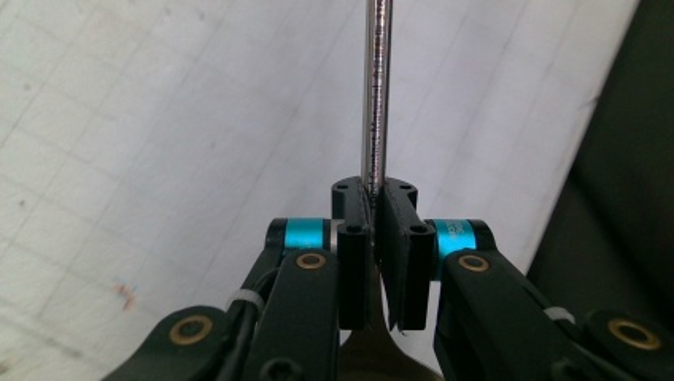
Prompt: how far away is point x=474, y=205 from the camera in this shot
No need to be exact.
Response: 156 mm

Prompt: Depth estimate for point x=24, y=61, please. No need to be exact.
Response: 141 mm

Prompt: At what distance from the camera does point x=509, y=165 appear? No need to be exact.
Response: 160 mm

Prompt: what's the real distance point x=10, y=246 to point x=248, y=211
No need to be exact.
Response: 91 mm

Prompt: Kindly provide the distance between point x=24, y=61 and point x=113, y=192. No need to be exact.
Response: 66 mm

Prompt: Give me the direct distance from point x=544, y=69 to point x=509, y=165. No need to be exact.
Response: 53 mm

